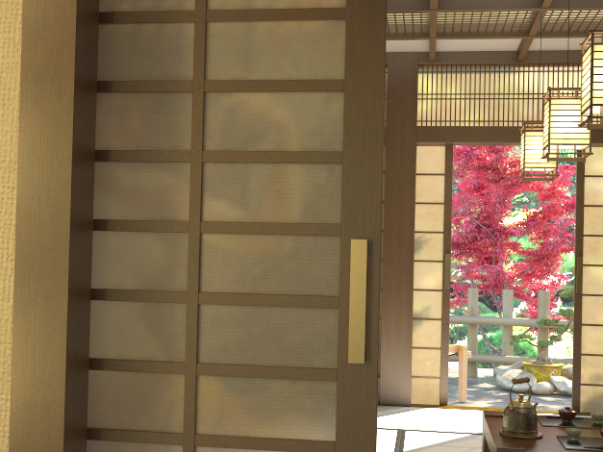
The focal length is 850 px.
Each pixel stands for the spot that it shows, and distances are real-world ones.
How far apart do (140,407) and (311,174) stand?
0.74 metres

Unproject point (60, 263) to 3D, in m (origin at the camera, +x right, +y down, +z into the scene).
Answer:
(-0.58, 0.09, 2.04)

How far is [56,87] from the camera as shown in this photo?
206 centimetres

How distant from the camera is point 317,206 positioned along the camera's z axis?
2.14 meters

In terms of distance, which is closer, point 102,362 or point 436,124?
point 102,362

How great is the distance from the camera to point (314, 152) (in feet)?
7.01

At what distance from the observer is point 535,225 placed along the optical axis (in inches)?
416

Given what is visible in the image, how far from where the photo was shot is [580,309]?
23.5ft

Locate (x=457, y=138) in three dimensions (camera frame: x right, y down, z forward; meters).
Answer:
(1.31, -0.73, 7.17)

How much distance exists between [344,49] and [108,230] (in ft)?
2.50

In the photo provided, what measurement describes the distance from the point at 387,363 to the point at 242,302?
5193 millimetres

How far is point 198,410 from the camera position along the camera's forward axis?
2159mm

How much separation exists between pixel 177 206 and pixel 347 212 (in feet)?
1.44

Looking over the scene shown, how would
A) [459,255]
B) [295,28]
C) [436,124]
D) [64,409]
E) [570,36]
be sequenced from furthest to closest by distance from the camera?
[459,255] > [436,124] > [570,36] > [295,28] > [64,409]

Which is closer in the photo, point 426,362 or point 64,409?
point 64,409

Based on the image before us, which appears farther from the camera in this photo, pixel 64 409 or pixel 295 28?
pixel 295 28

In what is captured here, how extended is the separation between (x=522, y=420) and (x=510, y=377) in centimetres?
470

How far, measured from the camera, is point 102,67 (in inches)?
87.8

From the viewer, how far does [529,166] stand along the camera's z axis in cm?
566

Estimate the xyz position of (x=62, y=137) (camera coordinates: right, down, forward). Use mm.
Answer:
(-573, -213, 2050)

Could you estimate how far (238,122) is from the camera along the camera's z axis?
2.17 meters

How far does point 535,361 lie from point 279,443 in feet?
24.4

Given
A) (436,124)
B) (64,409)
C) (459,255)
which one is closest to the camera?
(64,409)
